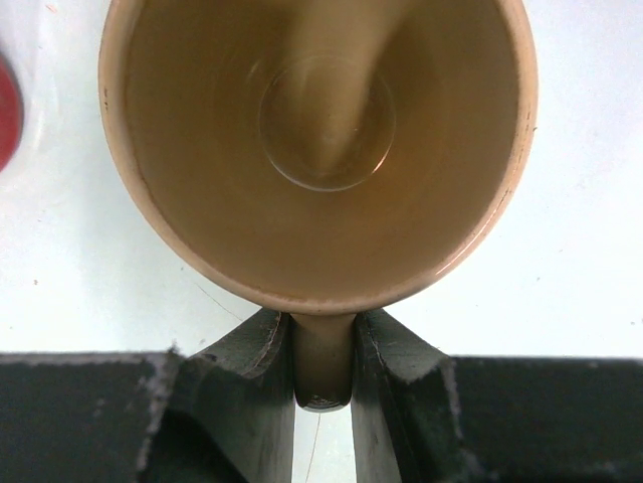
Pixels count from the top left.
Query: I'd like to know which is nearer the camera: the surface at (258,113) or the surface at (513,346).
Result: The surface at (258,113), I think.
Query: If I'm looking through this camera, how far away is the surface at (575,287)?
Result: 8.3in.
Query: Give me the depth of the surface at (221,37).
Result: The surface at (221,37) sits about 4.4in away.
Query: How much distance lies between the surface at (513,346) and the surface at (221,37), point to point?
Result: roughly 8.1in
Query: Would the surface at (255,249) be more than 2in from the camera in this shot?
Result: yes
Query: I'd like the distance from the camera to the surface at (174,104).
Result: Maybe 4.0in.
